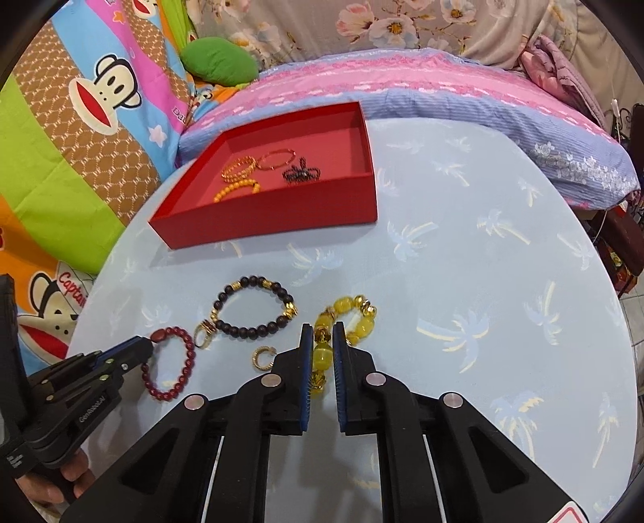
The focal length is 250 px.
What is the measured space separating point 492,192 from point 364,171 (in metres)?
0.15

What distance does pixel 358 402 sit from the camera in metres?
0.07

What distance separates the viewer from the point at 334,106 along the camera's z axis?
1.070 feet

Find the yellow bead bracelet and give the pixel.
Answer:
(346, 322)

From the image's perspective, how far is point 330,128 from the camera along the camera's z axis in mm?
357

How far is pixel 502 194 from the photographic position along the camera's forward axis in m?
0.21

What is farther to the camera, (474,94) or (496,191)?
(474,94)

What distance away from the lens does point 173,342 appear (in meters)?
0.18

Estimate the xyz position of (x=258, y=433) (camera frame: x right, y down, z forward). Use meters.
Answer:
(-0.017, 0.044, 0.055)

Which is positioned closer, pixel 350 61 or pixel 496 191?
pixel 496 191

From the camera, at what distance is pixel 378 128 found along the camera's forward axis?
1.116ft

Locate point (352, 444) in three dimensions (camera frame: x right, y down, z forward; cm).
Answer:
(1.7, 10.0, 11.8)

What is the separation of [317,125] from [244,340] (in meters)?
0.34

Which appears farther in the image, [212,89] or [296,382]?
[212,89]

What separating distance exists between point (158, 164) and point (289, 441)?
21.82 inches

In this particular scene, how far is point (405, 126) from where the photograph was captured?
33.2 centimetres

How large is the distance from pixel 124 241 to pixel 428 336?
1.459 ft

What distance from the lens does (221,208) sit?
208 mm
